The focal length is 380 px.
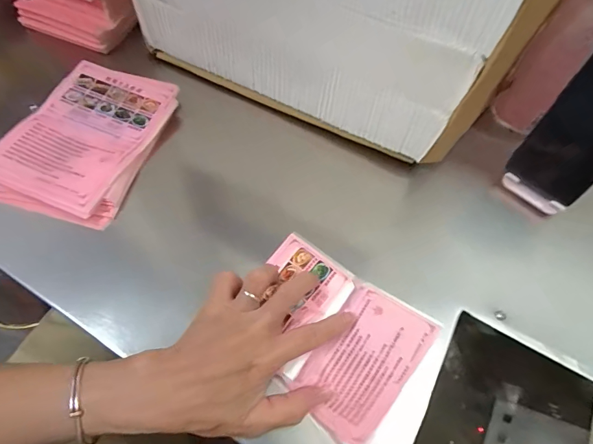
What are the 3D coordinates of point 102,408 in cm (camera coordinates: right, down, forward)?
(-13.5, 12.9, 26.7)

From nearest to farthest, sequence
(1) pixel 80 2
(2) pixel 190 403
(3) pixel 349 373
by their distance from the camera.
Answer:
(2) pixel 190 403, (3) pixel 349 373, (1) pixel 80 2

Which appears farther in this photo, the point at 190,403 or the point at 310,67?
the point at 310,67

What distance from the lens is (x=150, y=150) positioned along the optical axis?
0.412 m

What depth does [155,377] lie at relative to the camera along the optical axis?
0.271 m

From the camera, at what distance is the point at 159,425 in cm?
26.2

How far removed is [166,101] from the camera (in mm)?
423

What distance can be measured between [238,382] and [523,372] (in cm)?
32.1

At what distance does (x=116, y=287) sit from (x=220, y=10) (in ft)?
2.100

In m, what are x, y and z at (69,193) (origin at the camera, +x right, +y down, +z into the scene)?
(-0.215, -0.027, 0.361)

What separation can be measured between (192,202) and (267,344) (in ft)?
1.637

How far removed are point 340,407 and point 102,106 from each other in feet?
1.281

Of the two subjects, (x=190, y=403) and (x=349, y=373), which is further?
(x=349, y=373)

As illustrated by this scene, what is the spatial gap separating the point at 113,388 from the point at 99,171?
20.5 cm

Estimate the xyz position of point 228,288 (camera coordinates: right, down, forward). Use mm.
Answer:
(-56, 55, 313)

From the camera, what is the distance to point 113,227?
750mm

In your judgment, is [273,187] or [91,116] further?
[273,187]

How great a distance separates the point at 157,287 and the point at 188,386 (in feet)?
2.028

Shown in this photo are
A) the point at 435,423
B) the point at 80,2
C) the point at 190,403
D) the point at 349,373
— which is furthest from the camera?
the point at 80,2

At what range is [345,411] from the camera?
0.298m

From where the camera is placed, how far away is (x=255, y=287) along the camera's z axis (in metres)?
0.302

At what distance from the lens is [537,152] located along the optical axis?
15.26 inches

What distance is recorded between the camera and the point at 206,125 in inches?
22.56
